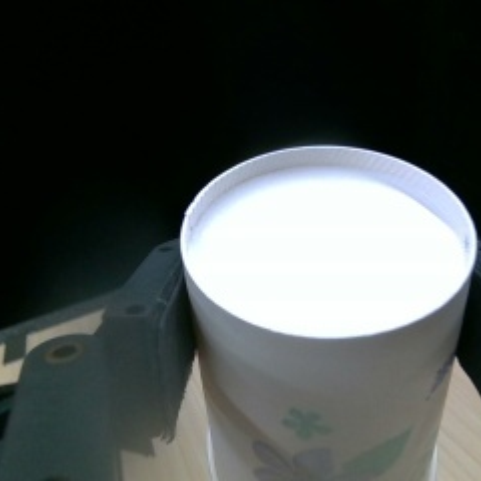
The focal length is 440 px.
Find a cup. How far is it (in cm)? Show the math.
Position in the image: (327, 241)
Edges: (193, 312), (461, 312)
Size in pixels = 461 - 193 = 268 px
Real size ~ 4.8 cm
Distance = focal length * real size / size in pixels = 440 * 4.8 / 268 = 7.9 cm
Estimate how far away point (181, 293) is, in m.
0.084
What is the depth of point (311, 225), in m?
0.089
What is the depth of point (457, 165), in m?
1.276
